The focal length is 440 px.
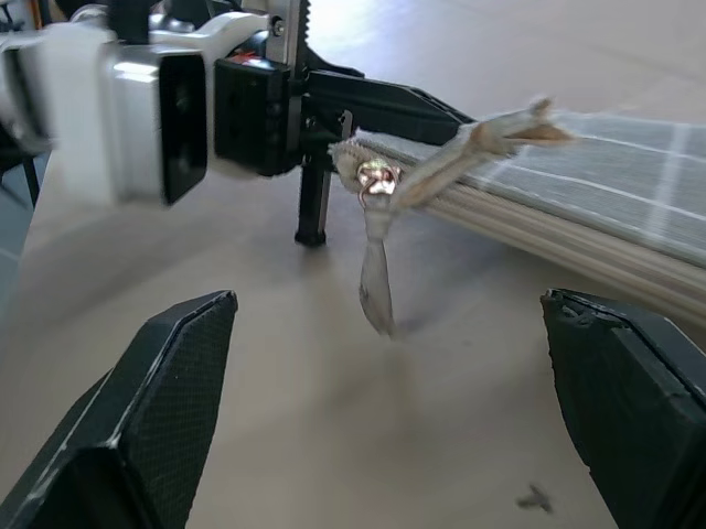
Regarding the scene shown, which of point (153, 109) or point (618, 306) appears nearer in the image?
point (618, 306)

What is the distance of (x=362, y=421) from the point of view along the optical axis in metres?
0.137

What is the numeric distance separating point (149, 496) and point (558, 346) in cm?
7.9

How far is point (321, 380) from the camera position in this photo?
15.1cm

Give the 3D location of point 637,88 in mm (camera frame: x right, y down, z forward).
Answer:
(156, -94, 231)

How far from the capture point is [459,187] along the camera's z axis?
0.127m

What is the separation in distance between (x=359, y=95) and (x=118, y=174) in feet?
0.282

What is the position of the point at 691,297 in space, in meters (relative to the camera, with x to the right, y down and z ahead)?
(0.081, 0.008, 0.101)

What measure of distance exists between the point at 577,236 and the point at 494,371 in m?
0.050

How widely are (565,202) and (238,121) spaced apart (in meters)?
0.113

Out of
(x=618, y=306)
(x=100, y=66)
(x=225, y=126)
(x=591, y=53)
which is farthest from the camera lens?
(x=591, y=53)

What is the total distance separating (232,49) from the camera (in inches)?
6.45

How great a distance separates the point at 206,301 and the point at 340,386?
0.241ft

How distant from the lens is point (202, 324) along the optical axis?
8.1 cm

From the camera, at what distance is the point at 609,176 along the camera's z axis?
0.130 meters

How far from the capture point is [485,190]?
0.124 metres

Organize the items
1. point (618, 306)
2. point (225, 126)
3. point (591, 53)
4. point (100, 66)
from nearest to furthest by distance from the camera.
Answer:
point (618, 306) → point (100, 66) → point (225, 126) → point (591, 53)

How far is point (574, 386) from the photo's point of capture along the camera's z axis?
8.4 cm

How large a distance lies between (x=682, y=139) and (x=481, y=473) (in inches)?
5.12

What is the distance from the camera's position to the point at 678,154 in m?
0.139

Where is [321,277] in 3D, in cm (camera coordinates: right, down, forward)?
(-1.1, 0.6, 18.6)

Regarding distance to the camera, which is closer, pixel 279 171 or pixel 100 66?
pixel 100 66

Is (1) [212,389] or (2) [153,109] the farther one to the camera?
(2) [153,109]
